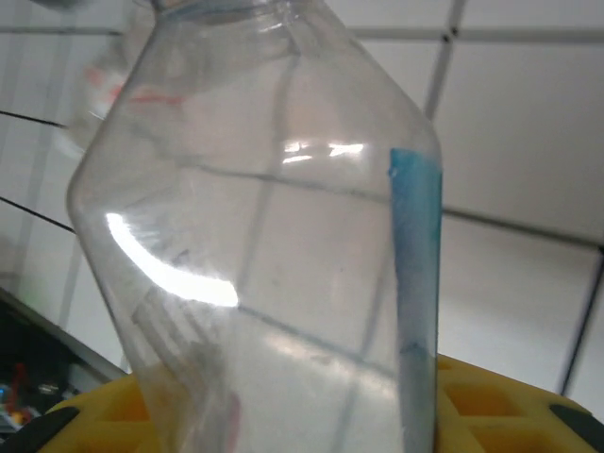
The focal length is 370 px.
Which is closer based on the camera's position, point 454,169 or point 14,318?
point 454,169

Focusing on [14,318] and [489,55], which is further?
[14,318]

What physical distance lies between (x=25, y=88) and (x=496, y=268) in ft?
1.710

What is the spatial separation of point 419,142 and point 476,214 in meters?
0.052

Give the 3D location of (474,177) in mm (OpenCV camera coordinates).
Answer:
(95, -29, 205)

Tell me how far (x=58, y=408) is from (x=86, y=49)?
1.384ft

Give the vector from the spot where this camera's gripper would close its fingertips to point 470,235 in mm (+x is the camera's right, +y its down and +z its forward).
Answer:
(91, -32, 111)

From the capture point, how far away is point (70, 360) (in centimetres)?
35.7

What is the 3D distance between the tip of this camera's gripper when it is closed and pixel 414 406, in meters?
0.027

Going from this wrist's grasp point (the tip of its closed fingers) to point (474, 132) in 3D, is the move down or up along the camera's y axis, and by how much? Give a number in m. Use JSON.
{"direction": "up", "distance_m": 0.089}

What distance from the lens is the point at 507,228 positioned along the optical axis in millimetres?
196

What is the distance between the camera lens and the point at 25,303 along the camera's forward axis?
40.7 cm

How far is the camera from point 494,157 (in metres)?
0.201

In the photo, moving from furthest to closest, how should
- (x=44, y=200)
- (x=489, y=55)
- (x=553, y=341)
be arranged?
(x=44, y=200) > (x=489, y=55) > (x=553, y=341)

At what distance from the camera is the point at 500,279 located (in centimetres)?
19.6

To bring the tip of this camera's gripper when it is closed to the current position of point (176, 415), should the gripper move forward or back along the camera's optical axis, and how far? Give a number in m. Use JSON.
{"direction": "back", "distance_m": 0.031}

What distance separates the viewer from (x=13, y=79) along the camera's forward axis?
443 mm

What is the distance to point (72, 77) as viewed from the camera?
38.8cm

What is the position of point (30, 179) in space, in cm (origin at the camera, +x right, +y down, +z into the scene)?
(-30.5, -5.7, 41.5)

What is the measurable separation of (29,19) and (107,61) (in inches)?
11.11

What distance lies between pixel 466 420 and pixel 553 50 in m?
0.208

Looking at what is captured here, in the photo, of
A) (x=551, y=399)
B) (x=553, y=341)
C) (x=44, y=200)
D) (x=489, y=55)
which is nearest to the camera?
(x=551, y=399)

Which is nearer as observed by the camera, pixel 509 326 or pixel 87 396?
pixel 87 396

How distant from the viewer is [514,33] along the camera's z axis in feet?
0.654

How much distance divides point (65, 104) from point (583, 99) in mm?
447

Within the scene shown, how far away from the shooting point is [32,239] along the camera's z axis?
40.7cm

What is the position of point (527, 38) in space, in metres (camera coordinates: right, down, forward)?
(0.120, -0.102, 0.196)
